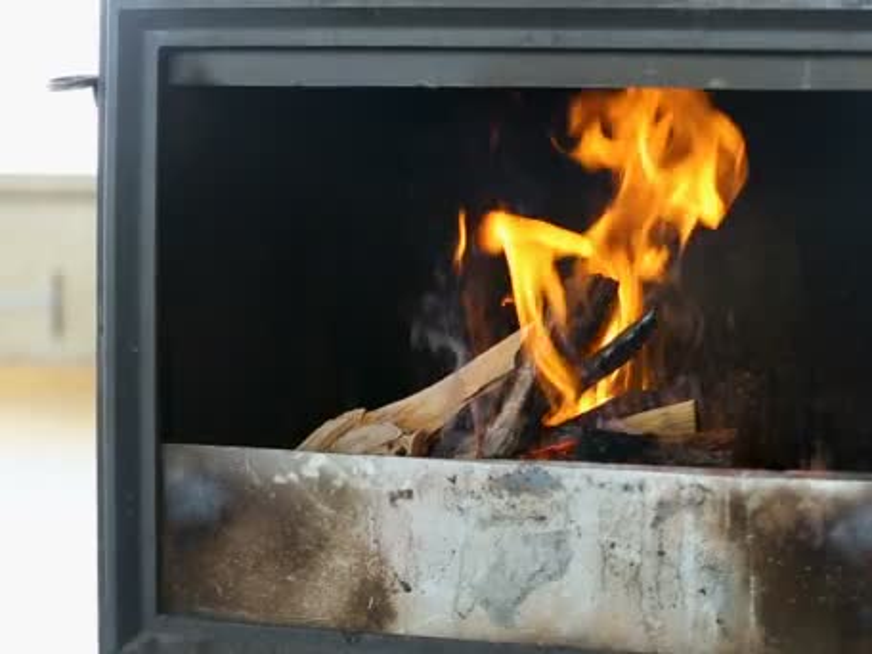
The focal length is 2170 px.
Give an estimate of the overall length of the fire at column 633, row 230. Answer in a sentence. The longest side of the fire at column 633, row 230 is approximately 0.3 m.
